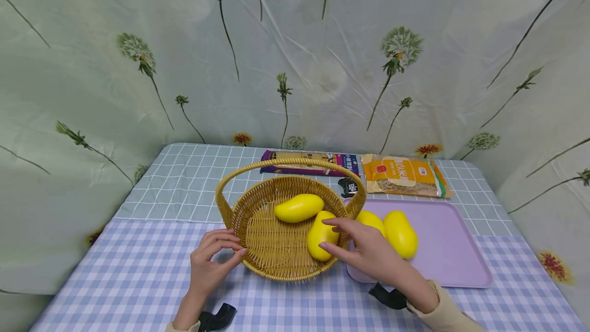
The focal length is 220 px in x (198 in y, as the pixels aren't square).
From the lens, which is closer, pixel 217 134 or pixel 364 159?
pixel 364 159

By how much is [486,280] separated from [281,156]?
568 mm

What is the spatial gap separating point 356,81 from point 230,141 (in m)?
0.464

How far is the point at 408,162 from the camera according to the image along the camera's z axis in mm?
633

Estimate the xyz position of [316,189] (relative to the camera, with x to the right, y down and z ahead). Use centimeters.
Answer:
(4.6, 6.4, 54.3)

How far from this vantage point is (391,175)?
60.3 cm

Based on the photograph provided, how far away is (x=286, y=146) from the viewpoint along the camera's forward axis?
72.0 centimetres

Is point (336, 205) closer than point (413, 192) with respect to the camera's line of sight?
Yes

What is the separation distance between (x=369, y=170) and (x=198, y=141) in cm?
57.9

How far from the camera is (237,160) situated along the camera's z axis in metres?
0.676

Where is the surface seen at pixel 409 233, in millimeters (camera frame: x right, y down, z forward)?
(243, 164, 471)

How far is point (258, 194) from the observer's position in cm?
53.7

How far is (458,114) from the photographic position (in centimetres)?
55.7

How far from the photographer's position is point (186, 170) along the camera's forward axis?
63.7 cm

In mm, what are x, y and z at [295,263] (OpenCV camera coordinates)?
(-6, 231, 460)

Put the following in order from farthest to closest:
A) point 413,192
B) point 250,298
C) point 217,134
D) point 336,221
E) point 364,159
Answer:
point 217,134, point 364,159, point 413,192, point 250,298, point 336,221

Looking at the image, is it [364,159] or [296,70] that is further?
[364,159]

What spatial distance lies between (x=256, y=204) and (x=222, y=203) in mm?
184

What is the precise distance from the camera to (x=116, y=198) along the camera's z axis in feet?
1.798

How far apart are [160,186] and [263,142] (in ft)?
1.092

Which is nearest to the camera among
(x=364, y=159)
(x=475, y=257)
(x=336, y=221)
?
(x=336, y=221)

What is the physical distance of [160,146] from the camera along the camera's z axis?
72.0 centimetres

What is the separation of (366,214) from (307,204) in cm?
14.1
